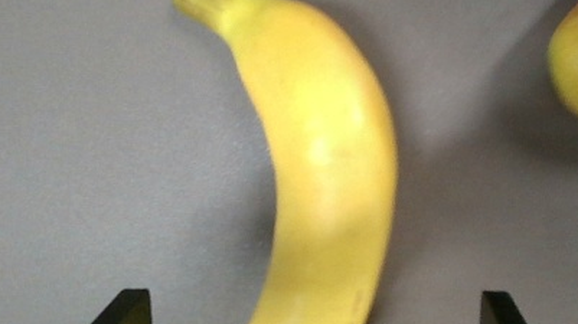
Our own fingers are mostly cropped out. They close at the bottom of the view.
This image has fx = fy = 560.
How far are the gripper fingertips from the banana? Use a full sentence. Answer: Distance from the claw tips to the banana is estimated at 6.7 cm.
